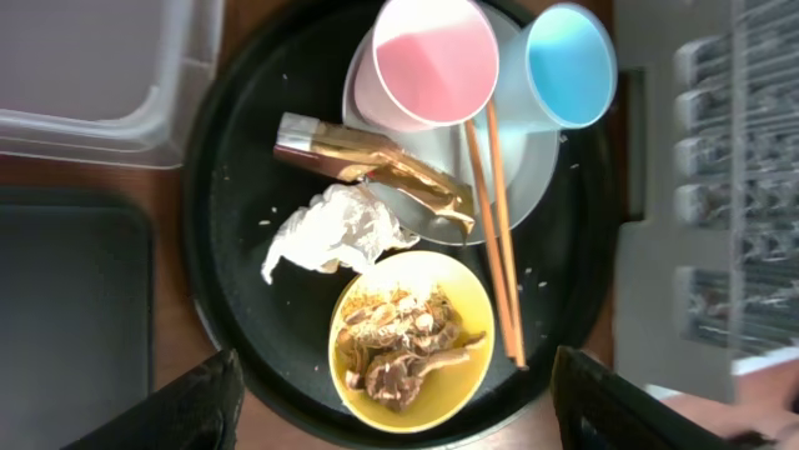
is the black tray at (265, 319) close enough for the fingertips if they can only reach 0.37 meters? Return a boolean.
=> true
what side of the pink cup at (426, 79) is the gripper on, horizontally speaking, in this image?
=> left
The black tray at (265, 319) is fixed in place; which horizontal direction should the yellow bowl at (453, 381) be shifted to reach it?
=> left
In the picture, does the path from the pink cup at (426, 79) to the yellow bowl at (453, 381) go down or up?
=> down
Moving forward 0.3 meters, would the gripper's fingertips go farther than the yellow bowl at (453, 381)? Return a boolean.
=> true
